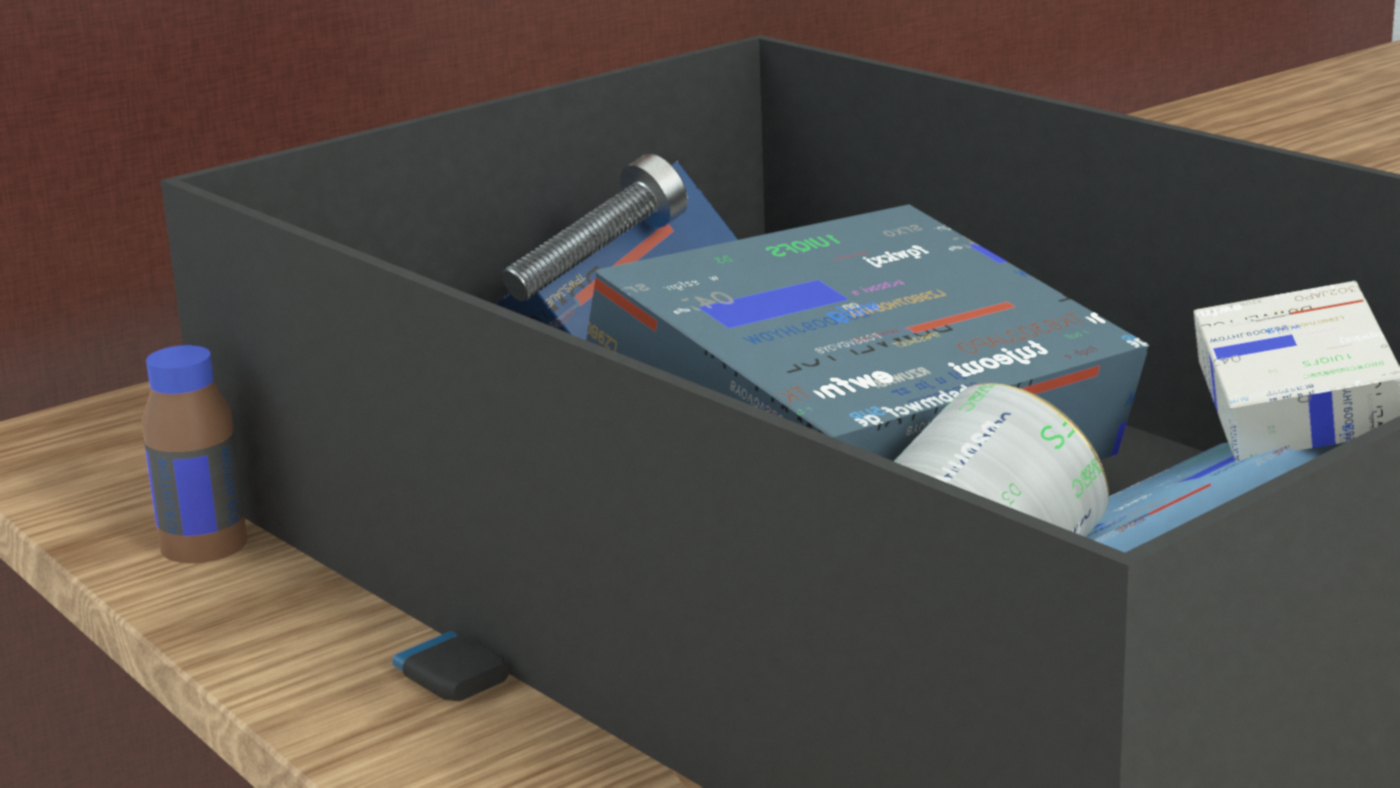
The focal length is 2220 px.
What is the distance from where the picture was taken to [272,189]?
44.33 inches

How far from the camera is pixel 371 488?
1.013 metres

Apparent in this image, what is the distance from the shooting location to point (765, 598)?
31.81 inches

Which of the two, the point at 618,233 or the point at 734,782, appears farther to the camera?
the point at 618,233

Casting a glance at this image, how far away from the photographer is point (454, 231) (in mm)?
1209

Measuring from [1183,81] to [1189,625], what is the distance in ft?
4.352

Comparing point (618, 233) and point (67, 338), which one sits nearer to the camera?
point (618, 233)

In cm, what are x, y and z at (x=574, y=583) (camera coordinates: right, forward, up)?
(-5.1, 90.4, -7.7)

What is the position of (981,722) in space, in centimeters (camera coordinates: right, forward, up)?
(9.4, 73.6, -10.9)

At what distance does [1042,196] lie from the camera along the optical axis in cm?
118.3

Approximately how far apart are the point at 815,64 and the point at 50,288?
487mm

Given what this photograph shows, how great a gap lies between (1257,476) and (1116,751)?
0.247 metres

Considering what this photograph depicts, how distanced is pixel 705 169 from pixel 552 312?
0.199m

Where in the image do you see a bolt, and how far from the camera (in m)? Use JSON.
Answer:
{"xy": [637, 203], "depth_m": 1.168}

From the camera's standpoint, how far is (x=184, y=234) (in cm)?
108.6

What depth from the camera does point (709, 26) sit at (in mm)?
1611

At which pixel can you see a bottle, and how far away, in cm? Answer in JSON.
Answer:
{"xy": [192, 459], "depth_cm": 105.8}

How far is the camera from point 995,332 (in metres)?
0.962

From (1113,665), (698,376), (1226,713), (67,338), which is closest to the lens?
(1113,665)
